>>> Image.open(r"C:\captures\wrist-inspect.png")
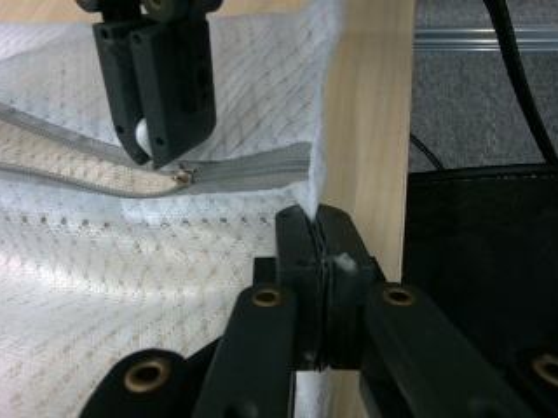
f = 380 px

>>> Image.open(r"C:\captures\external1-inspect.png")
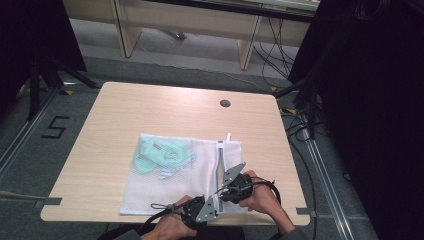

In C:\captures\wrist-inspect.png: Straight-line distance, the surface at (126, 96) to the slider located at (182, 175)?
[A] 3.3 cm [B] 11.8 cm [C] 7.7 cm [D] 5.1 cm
A
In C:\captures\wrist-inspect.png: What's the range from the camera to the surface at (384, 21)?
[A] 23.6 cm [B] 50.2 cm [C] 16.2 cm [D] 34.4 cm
C
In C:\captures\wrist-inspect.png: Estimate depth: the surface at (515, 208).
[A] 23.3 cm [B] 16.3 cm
A
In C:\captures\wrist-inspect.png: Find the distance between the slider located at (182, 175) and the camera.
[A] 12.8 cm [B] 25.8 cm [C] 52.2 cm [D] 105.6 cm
A
